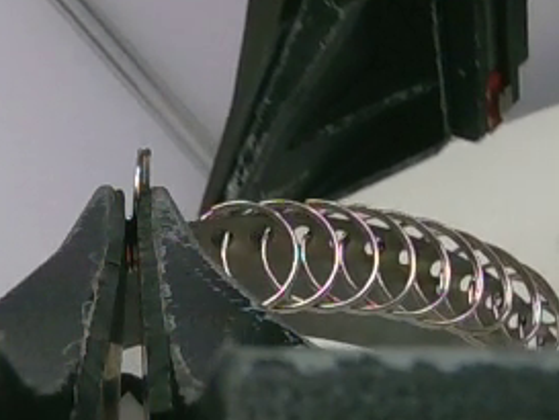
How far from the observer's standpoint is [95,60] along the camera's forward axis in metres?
0.958

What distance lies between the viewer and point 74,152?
904 mm

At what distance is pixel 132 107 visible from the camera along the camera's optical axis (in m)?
0.985

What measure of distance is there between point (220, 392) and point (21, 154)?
86.2 cm

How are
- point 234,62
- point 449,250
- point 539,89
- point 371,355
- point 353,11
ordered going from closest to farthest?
point 371,355
point 449,250
point 353,11
point 539,89
point 234,62

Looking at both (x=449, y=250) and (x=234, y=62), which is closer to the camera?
(x=449, y=250)

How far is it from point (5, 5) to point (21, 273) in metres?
0.313

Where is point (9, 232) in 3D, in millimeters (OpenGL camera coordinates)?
(-282, -25, -817)

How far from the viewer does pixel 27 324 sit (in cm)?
8.3

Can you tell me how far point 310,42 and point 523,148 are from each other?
55.9cm

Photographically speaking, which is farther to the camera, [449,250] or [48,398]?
[449,250]

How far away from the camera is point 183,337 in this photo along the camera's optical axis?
8.2 cm

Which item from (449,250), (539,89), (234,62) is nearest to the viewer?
(449,250)

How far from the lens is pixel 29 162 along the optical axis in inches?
33.70

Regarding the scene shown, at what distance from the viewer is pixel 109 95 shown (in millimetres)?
961

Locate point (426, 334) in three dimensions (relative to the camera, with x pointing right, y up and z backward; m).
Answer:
(0.029, -0.025, -0.178)

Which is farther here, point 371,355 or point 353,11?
point 353,11

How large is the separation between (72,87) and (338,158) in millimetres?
741

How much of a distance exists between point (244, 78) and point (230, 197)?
0.110 ft

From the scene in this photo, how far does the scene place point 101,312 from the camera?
0.290ft

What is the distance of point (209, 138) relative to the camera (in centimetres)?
103.2

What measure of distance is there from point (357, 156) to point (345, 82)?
0.083ft

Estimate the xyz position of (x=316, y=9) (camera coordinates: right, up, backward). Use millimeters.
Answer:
(10, 53, -212)
